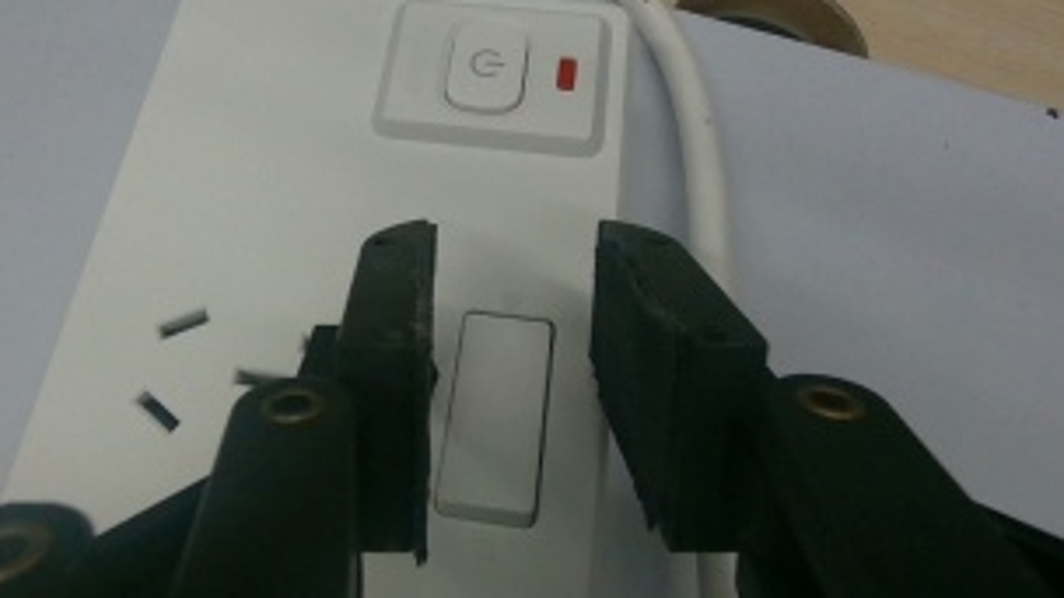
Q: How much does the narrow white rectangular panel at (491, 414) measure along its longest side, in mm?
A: Estimated 29 millimeters.
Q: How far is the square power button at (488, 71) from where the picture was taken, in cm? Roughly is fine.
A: That's 13 centimeters.
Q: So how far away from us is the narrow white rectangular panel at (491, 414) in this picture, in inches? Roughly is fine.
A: Maybe 4 inches.
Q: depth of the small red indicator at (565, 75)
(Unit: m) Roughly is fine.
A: Somewhere near 0.13 meters.
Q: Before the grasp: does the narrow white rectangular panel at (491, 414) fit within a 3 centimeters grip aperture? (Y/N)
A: Y
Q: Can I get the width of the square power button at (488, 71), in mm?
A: 13 millimeters
